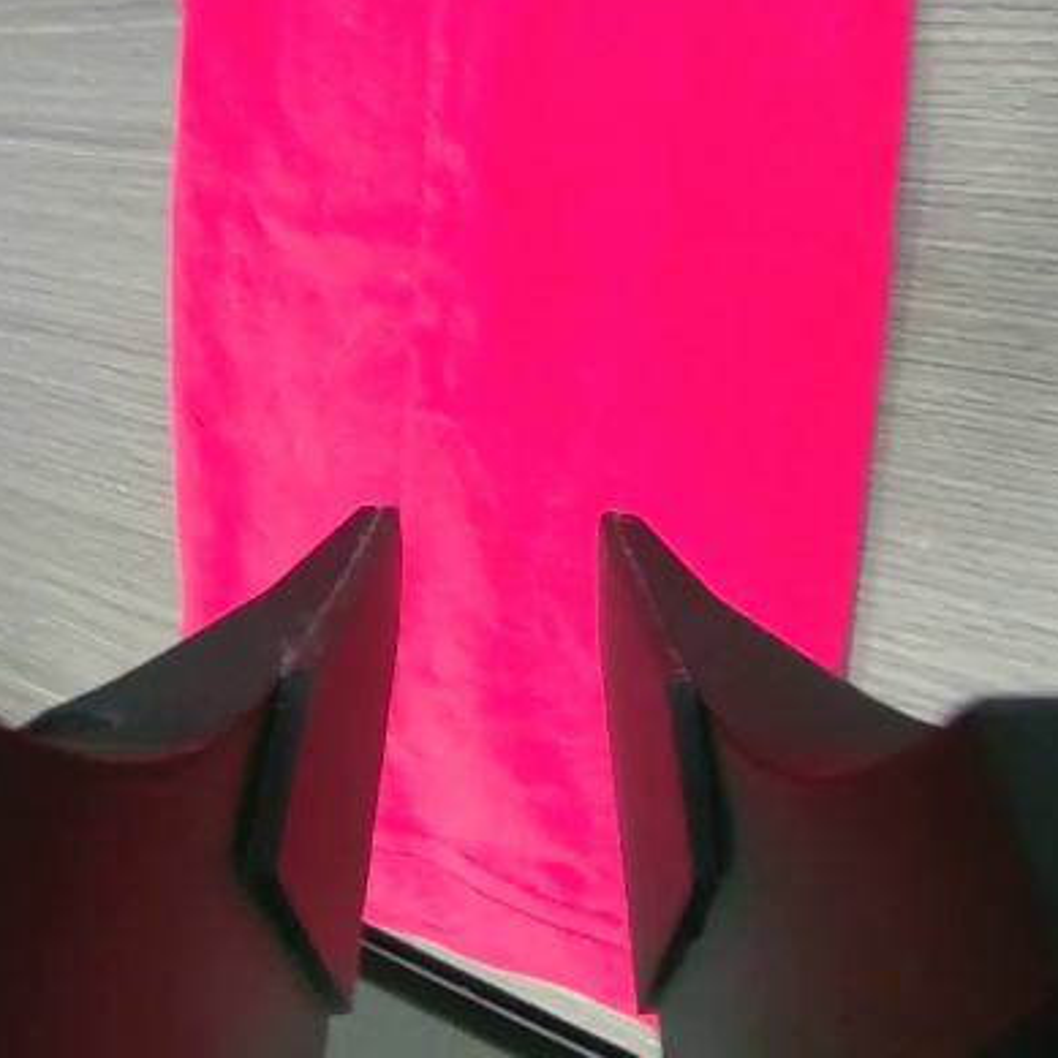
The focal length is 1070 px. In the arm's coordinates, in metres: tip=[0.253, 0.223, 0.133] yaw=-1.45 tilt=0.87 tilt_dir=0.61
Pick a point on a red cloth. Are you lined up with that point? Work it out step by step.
Red cloth: at (548, 39)
Spot straight below the gripper: (736, 425)
Offset right in the image: about -0.047 m
Offset up in the image: about 0.090 m
Image right, in the arm's axes = (cos(yaw), sin(yaw)) = (cos(-1.45), sin(-1.45)) = (0.121, -0.993)
Image up, in the arm's axes = (-sin(yaw), cos(yaw)) = (0.993, 0.121)
Move = offset right * image right + offset up * image up = -0.047 * (0.121, -0.993) + 0.090 * (0.993, 0.121) = (0.084, 0.058) m
Target = tip + move = (0.253, 0.223) + (0.084, 0.058) = (0.337, 0.281) m
Distance to move = sqrt(0.084^2 + 0.058^2) = 0.102 m
Lined up (within 0.02 m)? 0.102 >= 0.02, so no
